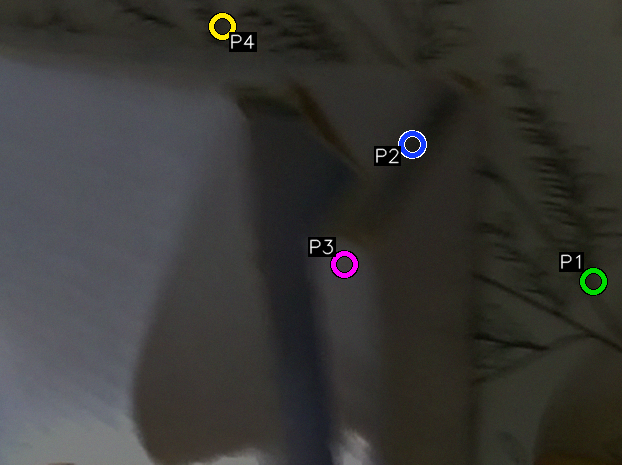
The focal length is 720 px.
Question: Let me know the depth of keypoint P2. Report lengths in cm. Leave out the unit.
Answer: 7.5

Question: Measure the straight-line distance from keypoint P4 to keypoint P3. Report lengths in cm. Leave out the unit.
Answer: 4.7

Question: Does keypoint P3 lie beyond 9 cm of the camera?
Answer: No

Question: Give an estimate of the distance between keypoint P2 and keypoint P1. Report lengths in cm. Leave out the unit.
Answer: 2.6

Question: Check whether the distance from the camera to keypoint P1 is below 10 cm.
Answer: Yes

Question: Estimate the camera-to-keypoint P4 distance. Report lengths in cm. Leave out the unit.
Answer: 9.9

